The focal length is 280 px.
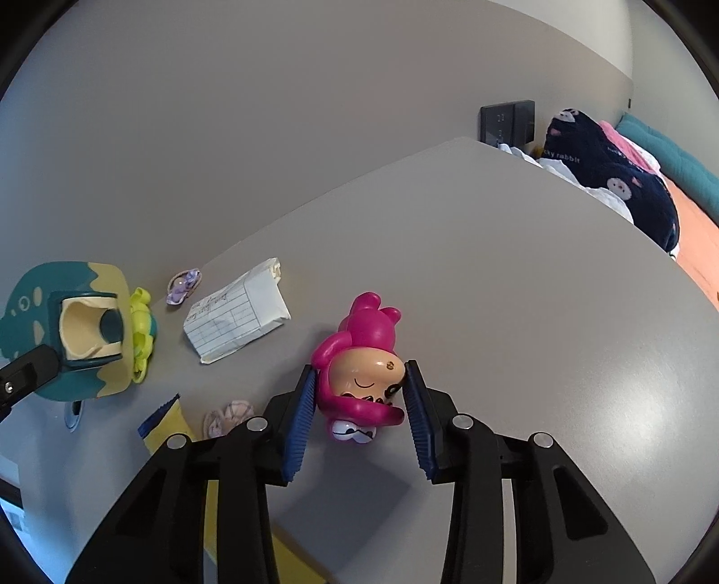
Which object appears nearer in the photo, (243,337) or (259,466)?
(259,466)

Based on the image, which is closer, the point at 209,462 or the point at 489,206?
the point at 209,462

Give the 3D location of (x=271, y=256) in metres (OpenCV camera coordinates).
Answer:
(-0.073, -0.039, 0.220)

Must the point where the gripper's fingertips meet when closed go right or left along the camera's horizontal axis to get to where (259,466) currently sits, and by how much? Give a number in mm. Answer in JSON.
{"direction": "left", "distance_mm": 29}

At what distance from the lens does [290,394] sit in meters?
0.10

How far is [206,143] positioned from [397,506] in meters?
0.27

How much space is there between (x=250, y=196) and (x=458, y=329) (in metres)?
0.20

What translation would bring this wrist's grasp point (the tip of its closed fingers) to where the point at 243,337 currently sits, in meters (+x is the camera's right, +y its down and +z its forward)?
(-0.073, -0.015, 0.033)

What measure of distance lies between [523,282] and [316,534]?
7.46 inches

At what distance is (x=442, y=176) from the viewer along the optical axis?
9.74 inches

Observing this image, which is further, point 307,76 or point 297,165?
point 297,165

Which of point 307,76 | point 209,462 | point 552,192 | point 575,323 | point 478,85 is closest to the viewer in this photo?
point 209,462

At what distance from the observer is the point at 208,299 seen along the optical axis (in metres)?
0.18

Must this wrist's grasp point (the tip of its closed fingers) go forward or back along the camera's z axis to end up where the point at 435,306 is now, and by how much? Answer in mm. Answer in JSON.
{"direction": "forward", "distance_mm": 33}

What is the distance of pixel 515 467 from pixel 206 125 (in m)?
0.27

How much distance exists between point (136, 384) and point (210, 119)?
0.22 m

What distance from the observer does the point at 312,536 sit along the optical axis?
0.10 metres

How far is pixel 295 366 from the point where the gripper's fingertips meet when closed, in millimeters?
46

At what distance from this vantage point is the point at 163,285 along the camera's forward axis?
219 millimetres

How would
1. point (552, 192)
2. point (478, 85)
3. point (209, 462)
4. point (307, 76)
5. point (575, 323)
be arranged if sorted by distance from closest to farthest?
point (209, 462)
point (575, 323)
point (307, 76)
point (552, 192)
point (478, 85)

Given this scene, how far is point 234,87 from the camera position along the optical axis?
0.488ft

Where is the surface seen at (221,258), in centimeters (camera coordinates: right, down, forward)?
(-13.0, -4.2, 23.6)

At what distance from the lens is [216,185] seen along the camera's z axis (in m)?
0.20

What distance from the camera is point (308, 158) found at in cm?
22.9

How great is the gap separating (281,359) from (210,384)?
54 mm

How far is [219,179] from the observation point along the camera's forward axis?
194mm

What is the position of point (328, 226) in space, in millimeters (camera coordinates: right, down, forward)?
(-26, -65, 228)
